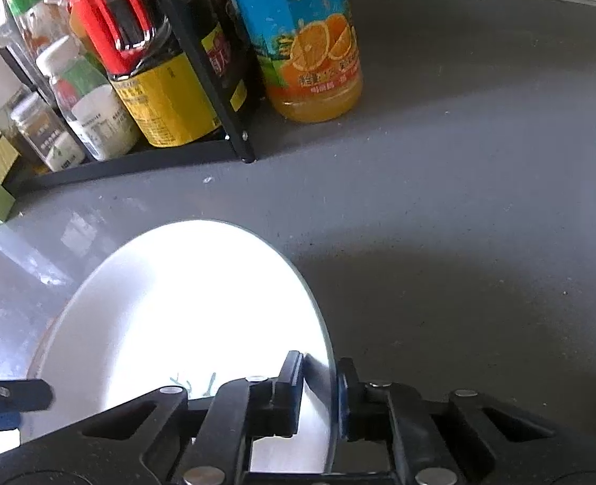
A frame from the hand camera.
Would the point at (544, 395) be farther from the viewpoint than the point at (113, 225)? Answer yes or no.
no
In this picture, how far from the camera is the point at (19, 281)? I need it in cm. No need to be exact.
32
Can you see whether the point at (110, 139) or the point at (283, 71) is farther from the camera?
point at (110, 139)
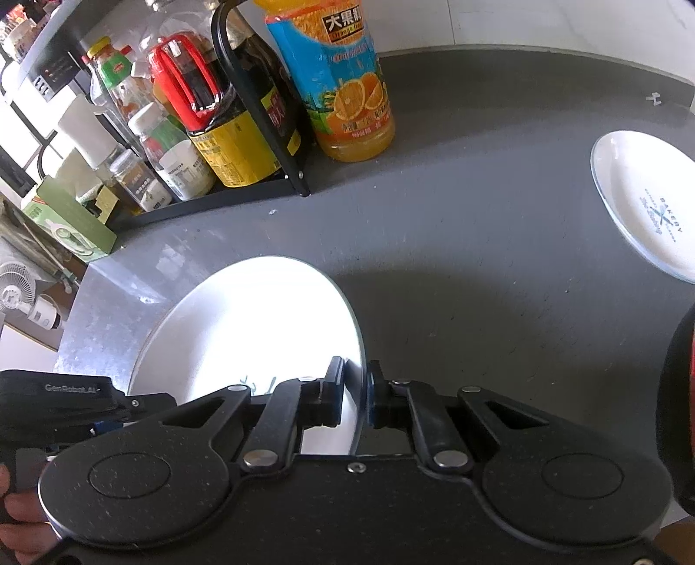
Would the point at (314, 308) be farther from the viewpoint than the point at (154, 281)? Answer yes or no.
no
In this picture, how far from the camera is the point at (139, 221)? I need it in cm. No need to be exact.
37
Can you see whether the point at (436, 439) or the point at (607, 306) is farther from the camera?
point at (607, 306)
